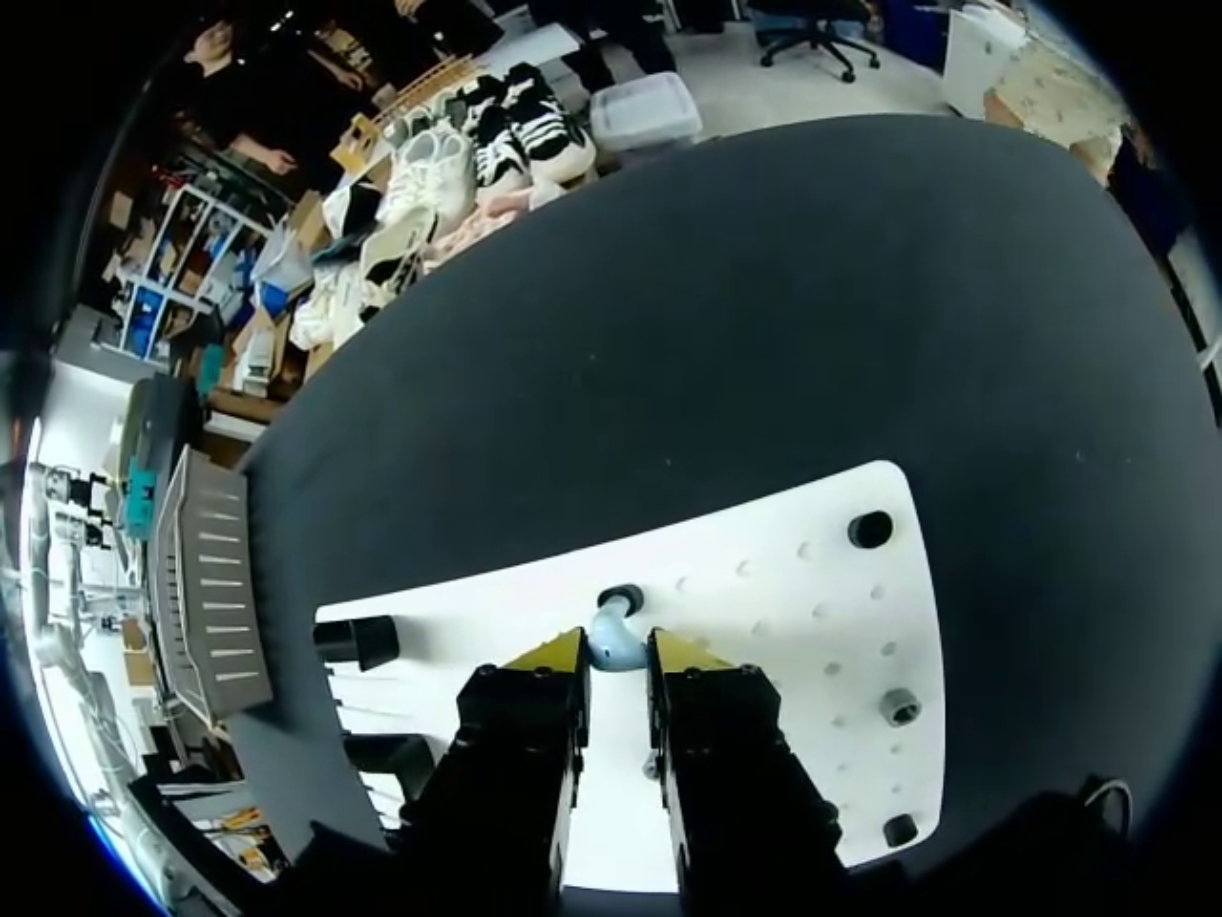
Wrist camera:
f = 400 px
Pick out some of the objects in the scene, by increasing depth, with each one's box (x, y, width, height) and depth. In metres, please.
1. white perforated board: [317, 462, 628, 428]; 0.109 m
2. white sneaker: [359, 204, 78, 117]; 0.449 m
3. black and white sneaker: [474, 105, 57, 99]; 0.478 m
4. white sneaker: [380, 130, 95, 107]; 0.506 m

